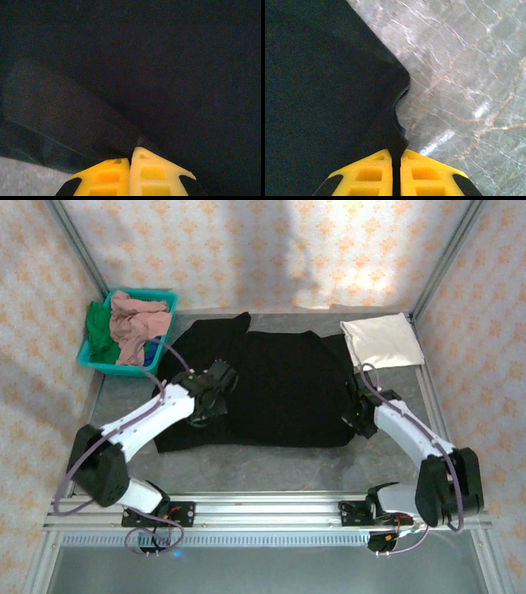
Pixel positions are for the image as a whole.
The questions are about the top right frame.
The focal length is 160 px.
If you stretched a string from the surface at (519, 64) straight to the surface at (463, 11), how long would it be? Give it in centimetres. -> 6.2
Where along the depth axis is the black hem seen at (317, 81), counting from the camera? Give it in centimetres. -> 12.0
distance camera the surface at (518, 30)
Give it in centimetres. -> 12.3
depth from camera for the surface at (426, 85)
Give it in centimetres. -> 13.8
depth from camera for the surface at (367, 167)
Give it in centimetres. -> 7.0
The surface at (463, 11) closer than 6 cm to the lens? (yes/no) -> No
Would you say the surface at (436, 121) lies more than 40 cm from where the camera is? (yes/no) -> No
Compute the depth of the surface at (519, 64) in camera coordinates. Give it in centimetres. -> 12.8
